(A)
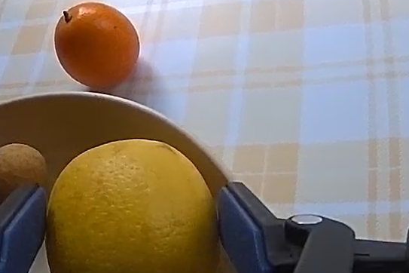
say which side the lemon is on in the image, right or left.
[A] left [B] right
A
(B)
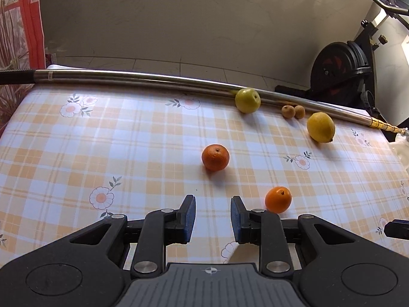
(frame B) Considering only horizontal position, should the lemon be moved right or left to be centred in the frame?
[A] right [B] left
B
